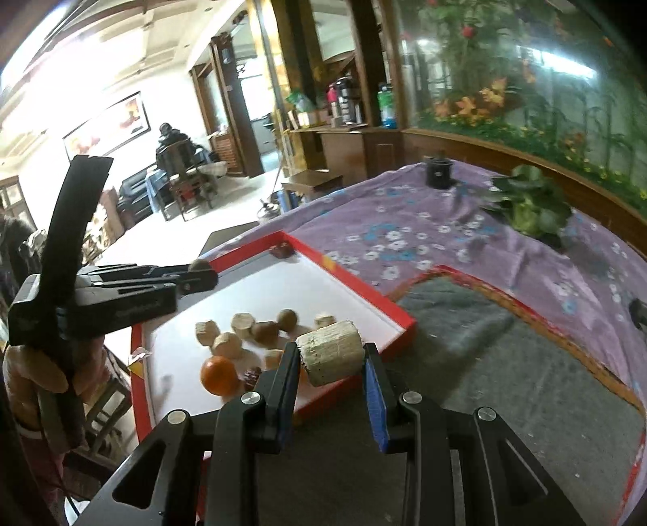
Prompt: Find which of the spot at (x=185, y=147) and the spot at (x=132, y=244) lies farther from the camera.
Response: The spot at (x=132, y=244).

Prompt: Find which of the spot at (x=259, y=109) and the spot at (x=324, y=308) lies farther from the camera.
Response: The spot at (x=259, y=109).

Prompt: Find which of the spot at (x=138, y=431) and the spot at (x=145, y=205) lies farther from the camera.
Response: The spot at (x=145, y=205).

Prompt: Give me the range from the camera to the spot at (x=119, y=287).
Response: 0.11 m.

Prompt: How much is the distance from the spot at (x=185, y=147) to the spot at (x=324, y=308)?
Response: 3.09 m.

